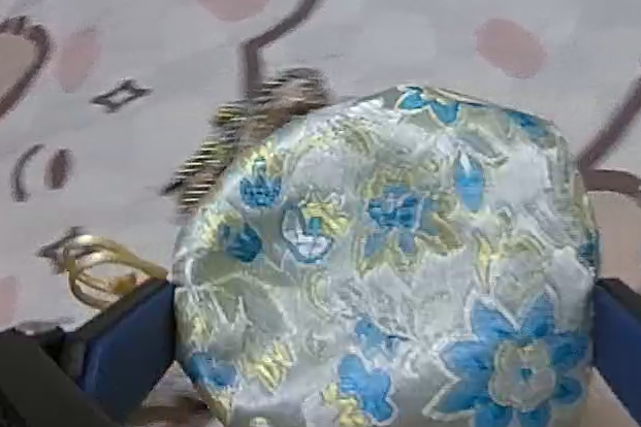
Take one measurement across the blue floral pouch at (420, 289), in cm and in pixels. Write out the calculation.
Actual span ~ 7.3 cm
Edge pixels: (173, 274), (590, 300)
Span in pixels = sqrt((590 - 173)**2 + (300 - 274)**2) = 418 px
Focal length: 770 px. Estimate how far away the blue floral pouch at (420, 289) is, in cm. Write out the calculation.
Distance from the camera = focal length * actual span / span in pixels = 770 * 7.3 / 418 = 13.4 cm
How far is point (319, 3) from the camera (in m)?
0.441
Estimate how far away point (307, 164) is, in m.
0.136
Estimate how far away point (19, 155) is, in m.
0.409
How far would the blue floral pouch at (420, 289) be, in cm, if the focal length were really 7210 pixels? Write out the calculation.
Distance from the camera = focal length * actual span / span in pixels = 7210 * 7.3 / 418 = 125.9 cm
